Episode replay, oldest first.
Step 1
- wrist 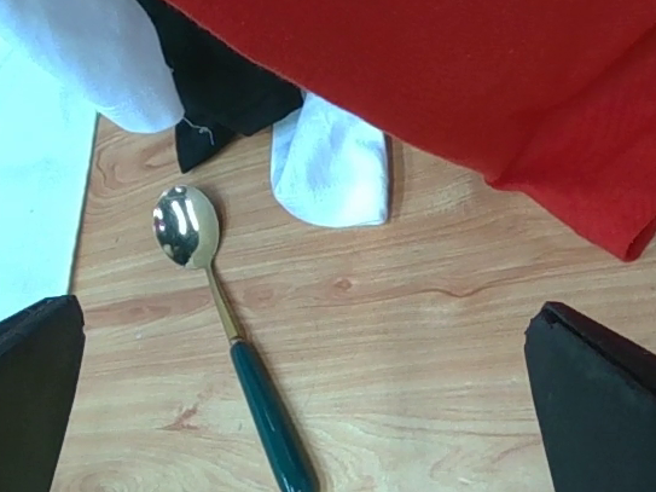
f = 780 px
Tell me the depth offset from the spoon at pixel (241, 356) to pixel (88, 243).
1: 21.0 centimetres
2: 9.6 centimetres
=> 2
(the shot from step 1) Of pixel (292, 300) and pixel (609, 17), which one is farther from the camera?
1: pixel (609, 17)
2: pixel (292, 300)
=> 2
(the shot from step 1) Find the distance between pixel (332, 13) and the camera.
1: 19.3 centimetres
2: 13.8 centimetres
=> 1
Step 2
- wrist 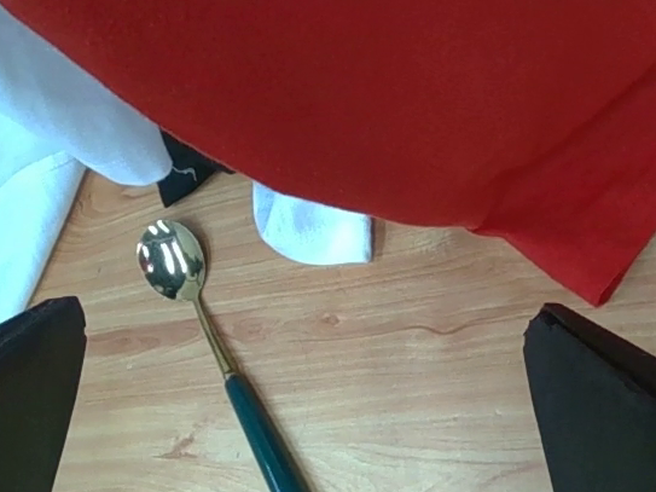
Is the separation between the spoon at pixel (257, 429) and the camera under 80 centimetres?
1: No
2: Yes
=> 2
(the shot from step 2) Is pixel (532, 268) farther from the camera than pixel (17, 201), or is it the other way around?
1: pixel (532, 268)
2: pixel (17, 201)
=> 2
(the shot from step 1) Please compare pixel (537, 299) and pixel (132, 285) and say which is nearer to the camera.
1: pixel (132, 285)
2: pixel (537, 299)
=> 2
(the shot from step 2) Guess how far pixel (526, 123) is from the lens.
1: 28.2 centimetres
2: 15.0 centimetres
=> 1
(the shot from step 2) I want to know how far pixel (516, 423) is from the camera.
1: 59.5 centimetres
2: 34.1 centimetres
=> 2
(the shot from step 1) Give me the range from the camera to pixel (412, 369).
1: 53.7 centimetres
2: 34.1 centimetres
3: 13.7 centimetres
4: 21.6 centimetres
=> 2
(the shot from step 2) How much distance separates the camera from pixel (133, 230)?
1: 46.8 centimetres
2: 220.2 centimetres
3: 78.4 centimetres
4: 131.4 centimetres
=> 1
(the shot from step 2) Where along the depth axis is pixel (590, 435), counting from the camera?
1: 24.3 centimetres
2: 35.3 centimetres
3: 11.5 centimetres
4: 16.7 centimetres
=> 3
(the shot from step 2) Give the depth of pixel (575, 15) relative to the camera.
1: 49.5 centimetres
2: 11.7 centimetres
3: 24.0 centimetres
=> 3
